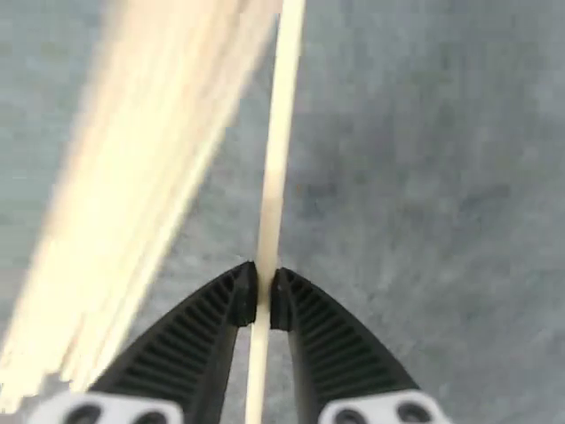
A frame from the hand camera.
Operator: When you look at this picture and think about how far things are from the camera, which would you say is nearer, the spot at pixel (61,335) or the spot at pixel (341,404)? Reply in plain English.
Robot: The spot at pixel (341,404) is nearer.
Operator: i need the depth for the spot at pixel (31,375)
Use cm. Reply in plain English.
Robot: It's roughly 19.1cm from the lens.
Operator: checking depth order, the spot at pixel (132,401) or the spot at pixel (289,183) nearer the camera? Reply in plain English.
Robot: Pretty sure it's the spot at pixel (132,401).
Operator: Find the depth of the spot at pixel (415,300). Use cm. Reply in plain English.
Robot: That's 17.8cm.
Operator: Camera distance of the spot at pixel (271,52)? Use cm. Reply in plain English.
Robot: The camera is 17.0cm from the spot at pixel (271,52).
Operator: Taking depth into account, what's the distance between the spot at pixel (31,375) and the spot at pixel (341,404)? Use cm. Reply in plain English.
Robot: roughly 17.9cm
